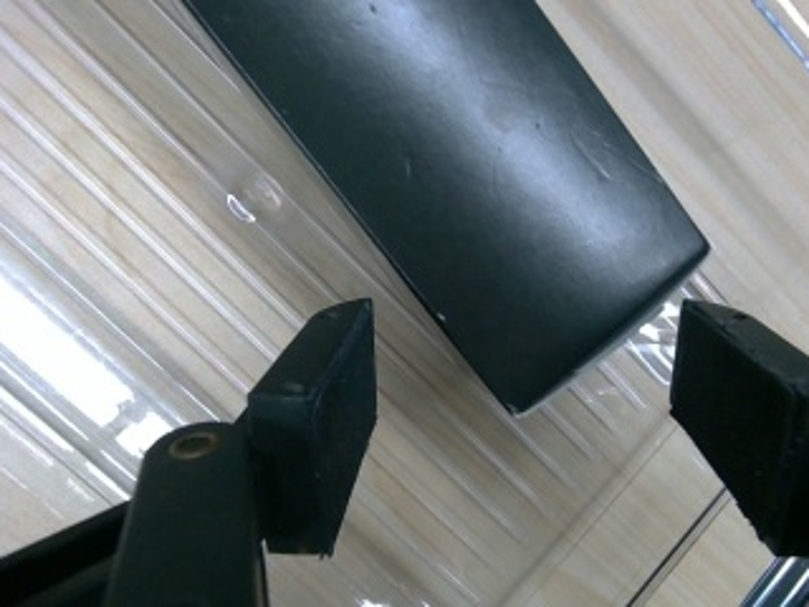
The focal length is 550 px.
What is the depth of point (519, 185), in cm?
9.5
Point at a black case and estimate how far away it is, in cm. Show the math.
Position in the image: (436, 99)
Edges: (353, 210), (562, 46)
Size in the image = √((562 - 353)² + (210 - 46)²) = 266 px
True size ≈ 4.6 cm
Distance from the camera = focal length · true size / size in the image = 550 · 4.6 / 266 = 9.5 cm
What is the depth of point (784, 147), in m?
0.174
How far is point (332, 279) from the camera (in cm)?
14.5
